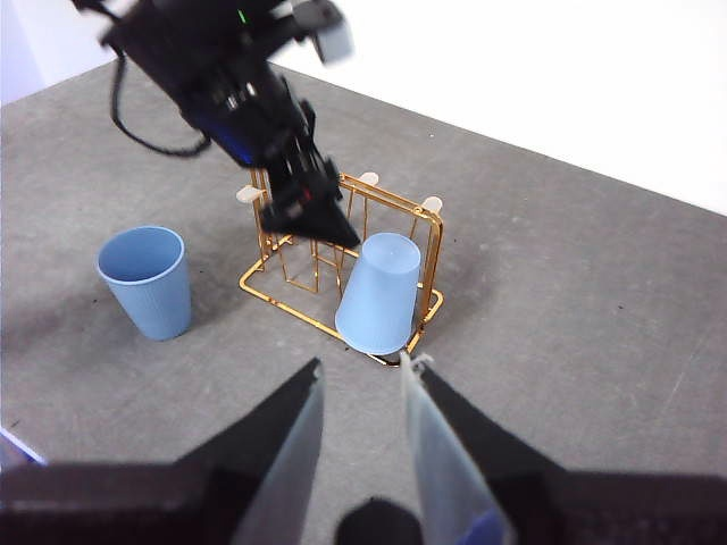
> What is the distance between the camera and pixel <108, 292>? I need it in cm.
Approx. 60.1 centimeters.
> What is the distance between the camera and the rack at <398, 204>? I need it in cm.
Approx. 47.8 centimeters.
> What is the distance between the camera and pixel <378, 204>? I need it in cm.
Approx. 74.4 centimeters.
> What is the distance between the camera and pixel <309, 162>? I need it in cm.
Approx. 37.8 centimeters.
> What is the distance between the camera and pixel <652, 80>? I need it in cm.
Approx. 71.4 centimeters.
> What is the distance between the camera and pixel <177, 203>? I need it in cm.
Approx. 71.7 centimeters.
